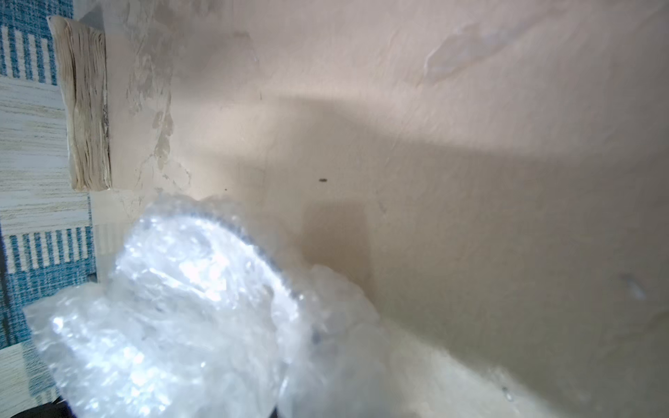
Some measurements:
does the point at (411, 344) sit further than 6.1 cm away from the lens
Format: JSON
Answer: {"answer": true}
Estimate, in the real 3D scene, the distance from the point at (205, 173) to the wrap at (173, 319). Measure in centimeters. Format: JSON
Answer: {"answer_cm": 13.3}
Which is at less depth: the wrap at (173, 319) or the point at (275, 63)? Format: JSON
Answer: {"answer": "wrap at (173, 319)"}
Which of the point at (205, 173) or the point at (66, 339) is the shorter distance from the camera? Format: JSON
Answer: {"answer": "point at (66, 339)"}
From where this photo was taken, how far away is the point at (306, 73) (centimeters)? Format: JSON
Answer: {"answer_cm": 12.7}
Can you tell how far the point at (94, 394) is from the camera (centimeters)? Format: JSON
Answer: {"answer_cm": 9.0}
